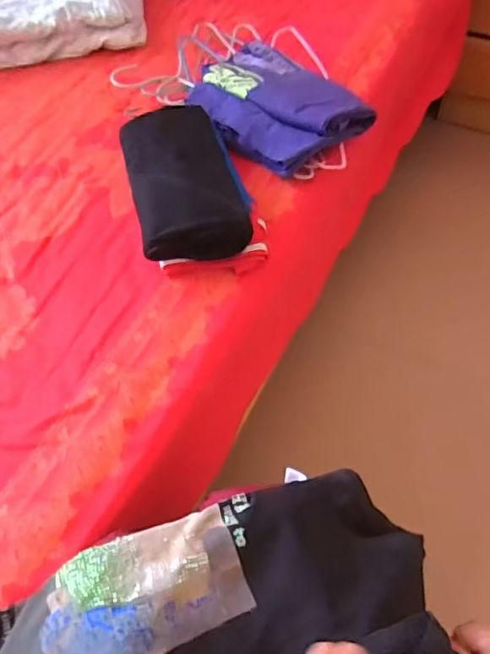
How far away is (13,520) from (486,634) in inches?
16.10

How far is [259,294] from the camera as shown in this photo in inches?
24.38

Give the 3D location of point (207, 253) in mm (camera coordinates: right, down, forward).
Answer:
(-43, -85, 573)

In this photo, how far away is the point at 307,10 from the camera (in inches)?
41.61

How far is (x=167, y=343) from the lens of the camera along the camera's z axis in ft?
1.800

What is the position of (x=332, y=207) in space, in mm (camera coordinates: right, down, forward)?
(137, -187, 784)

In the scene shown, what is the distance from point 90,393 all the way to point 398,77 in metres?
0.860

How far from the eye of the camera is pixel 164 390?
0.515 metres

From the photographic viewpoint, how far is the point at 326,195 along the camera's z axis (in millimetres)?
760

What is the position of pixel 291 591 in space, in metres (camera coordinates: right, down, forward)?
(0.035, 0.200, 0.378)

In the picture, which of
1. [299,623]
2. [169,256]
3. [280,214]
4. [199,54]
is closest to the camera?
[299,623]

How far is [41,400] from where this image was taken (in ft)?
1.665

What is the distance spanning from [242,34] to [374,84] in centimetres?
27.5

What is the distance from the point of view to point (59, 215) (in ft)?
2.268

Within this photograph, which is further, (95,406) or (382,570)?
(95,406)

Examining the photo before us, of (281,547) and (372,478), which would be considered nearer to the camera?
(281,547)

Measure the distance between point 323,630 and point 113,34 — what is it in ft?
3.290

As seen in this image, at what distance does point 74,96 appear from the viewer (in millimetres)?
869

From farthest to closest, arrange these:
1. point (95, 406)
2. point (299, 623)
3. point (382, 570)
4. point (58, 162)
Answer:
point (58, 162), point (95, 406), point (382, 570), point (299, 623)

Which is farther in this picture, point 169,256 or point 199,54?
point 199,54

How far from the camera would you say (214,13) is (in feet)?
3.504

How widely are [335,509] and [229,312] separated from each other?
24.4cm

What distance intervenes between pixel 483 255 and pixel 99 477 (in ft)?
3.392
